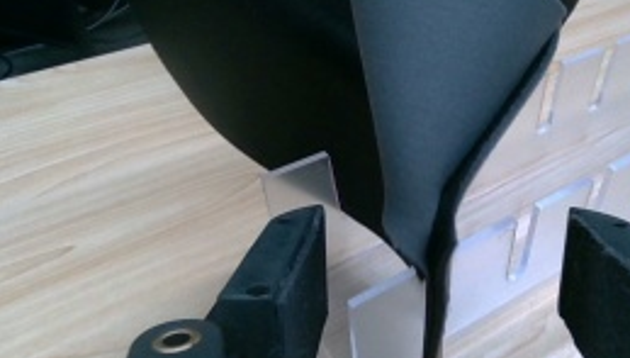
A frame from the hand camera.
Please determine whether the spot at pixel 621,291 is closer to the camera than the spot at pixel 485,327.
Yes
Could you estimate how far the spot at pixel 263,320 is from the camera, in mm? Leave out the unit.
75
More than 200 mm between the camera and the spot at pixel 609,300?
No
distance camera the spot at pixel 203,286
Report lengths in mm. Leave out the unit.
285
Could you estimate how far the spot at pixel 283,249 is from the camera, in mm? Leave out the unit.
90
